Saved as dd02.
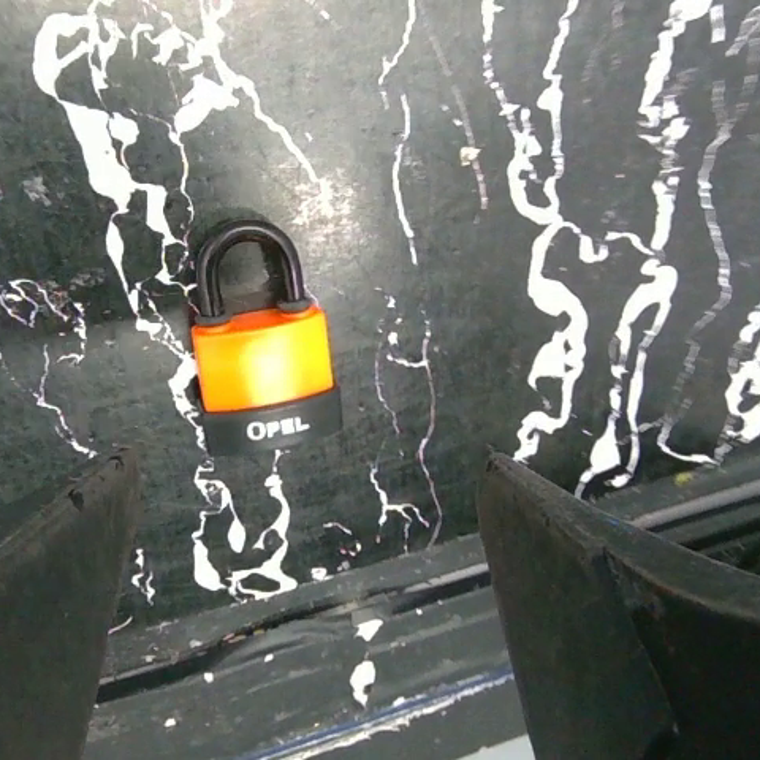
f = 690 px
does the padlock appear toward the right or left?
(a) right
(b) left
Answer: (b) left
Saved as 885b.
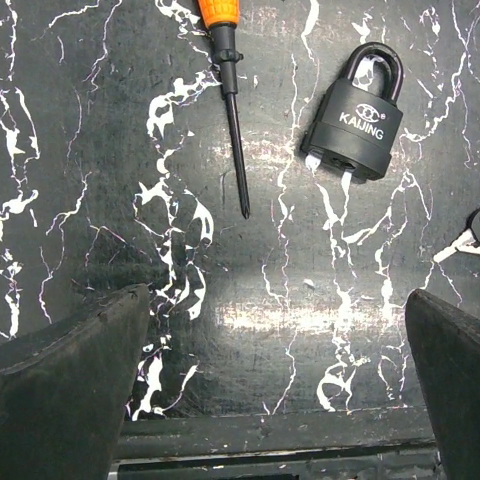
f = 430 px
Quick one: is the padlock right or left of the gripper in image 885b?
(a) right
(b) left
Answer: (a) right
